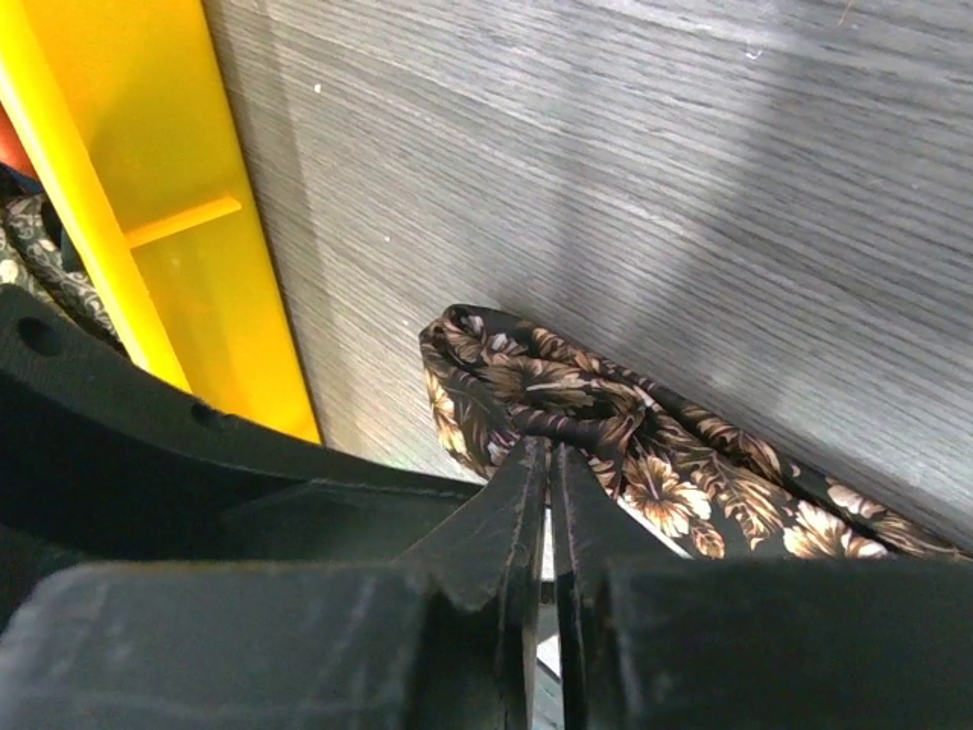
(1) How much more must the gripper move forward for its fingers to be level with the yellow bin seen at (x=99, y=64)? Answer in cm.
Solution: approx. 10.0 cm
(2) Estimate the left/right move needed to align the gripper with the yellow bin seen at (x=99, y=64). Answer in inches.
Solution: left: 4.9 in
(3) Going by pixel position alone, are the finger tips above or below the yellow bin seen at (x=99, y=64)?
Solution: below
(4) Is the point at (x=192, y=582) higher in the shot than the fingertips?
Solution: no
